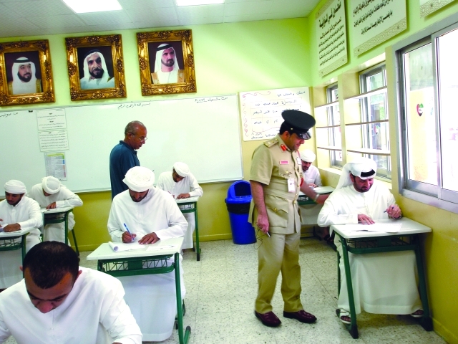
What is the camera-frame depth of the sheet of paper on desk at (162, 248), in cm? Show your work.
Opposite edges: (147, 248), (174, 247)
Actual size across the view ≈ 18.9 cm
Size in pixels = √((174 − 147)² + (248 − 247)²) = 27 px
Focal length ≈ 390 px
Depth = focal length × actual size ÷ size in pixels = 390 × 18.9 ÷ 27 = 273.0 cm
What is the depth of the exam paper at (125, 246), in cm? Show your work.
Opposite edges: (109, 246), (147, 246)
Actual size across the view ≈ 26.4 cm
Size in pixels = 147 − 109 = 38 px
Depth = focal length × actual size ÷ size in pixels = 390 × 26.4 ÷ 38 = 270.9 cm
